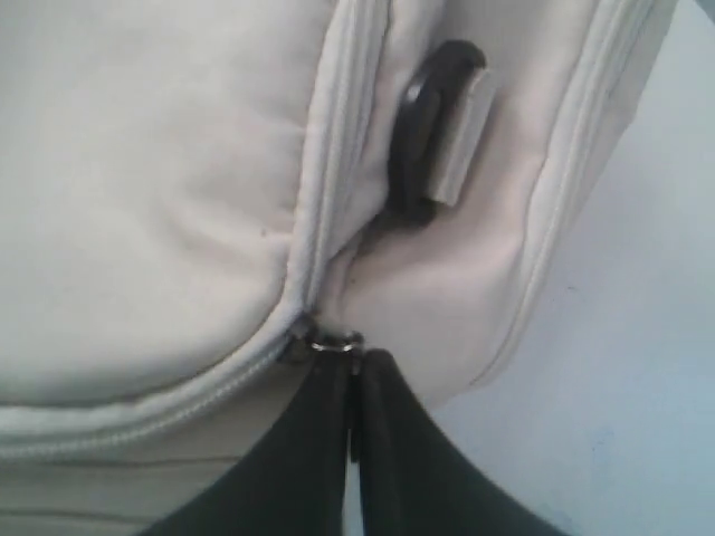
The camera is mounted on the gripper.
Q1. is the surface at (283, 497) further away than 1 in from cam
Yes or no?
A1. yes

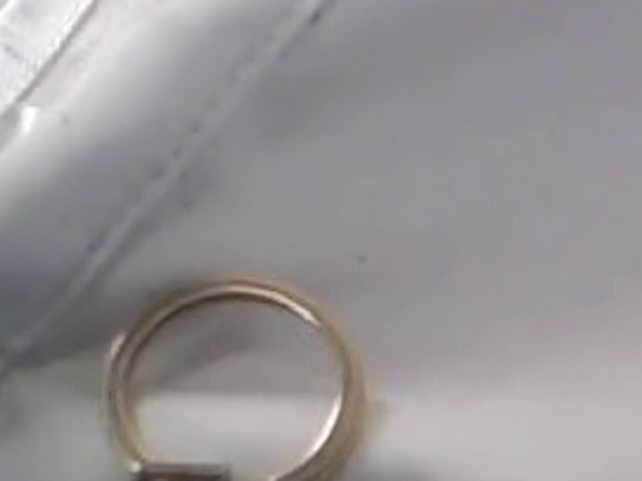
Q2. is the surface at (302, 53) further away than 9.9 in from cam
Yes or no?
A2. no

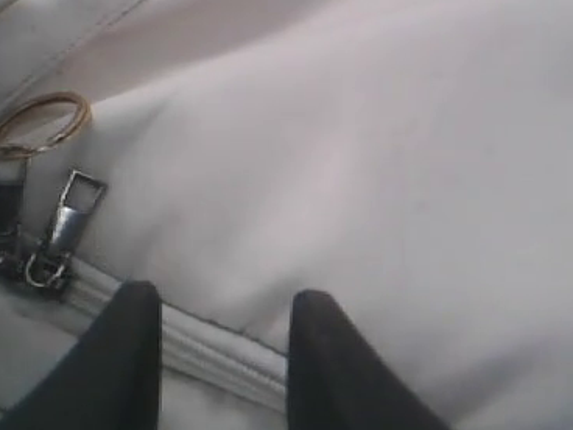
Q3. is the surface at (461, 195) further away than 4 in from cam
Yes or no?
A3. yes

